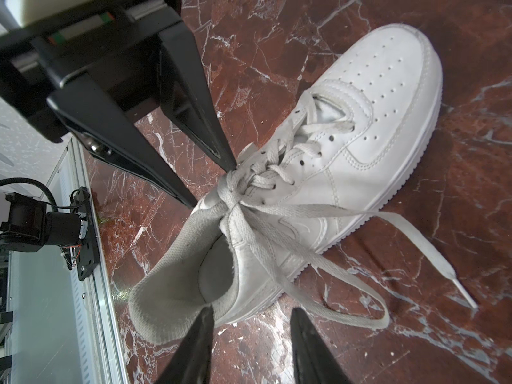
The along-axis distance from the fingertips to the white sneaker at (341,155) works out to three inches.
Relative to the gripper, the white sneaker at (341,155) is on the right.
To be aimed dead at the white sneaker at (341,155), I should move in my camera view up.
